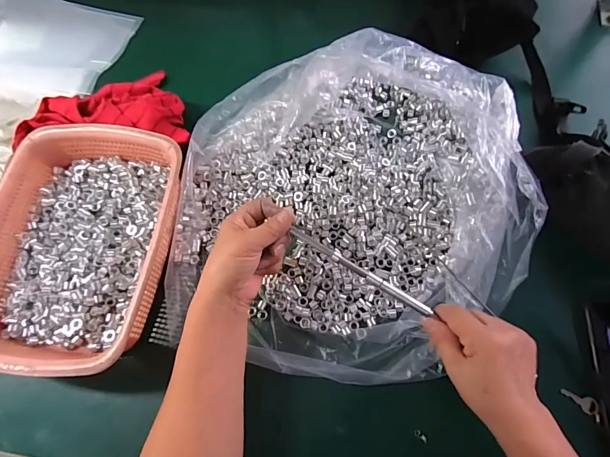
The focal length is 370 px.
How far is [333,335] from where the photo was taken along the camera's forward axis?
444 mm

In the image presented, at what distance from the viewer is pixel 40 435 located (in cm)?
44.5

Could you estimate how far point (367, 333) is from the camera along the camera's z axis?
1.420ft

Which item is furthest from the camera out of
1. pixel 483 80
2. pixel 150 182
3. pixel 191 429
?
pixel 150 182

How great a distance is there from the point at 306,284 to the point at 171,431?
206 millimetres

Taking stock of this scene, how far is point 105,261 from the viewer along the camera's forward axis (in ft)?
1.574

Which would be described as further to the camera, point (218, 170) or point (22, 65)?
point (22, 65)

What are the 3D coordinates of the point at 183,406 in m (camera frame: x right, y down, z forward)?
(-0.115, 0.169, 0.363)

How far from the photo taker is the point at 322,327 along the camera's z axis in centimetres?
44.5

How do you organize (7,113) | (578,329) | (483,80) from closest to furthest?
1. (578,329)
2. (483,80)
3. (7,113)

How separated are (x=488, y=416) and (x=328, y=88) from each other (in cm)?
44.7

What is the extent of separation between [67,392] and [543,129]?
0.696 meters

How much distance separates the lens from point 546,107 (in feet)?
1.689

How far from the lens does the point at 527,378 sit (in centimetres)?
33.6

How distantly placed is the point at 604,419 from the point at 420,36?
0.541 meters

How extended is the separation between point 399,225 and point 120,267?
14.05 inches

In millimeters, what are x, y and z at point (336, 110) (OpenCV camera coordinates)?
(47, -171, 536)

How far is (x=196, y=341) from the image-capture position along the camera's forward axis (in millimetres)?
379

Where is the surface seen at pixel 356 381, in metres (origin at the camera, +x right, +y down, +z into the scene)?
(0.059, 0.172, 0.417)

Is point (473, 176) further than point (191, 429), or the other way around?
point (473, 176)

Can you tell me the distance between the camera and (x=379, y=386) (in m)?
0.418

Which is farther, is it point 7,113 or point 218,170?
point 7,113

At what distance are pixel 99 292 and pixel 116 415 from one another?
0.143m
